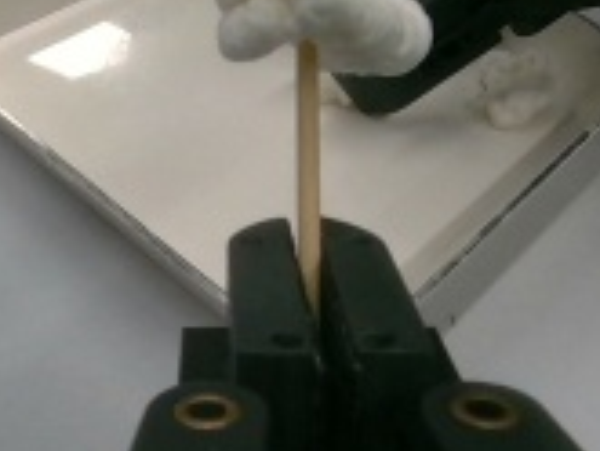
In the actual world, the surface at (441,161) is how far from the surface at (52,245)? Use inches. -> 4.0 inches
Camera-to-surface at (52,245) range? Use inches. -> 6.8 inches
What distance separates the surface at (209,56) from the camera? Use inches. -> 8.9 inches
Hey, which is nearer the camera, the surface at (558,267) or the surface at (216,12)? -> the surface at (558,267)
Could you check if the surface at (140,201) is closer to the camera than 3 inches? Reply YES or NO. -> NO
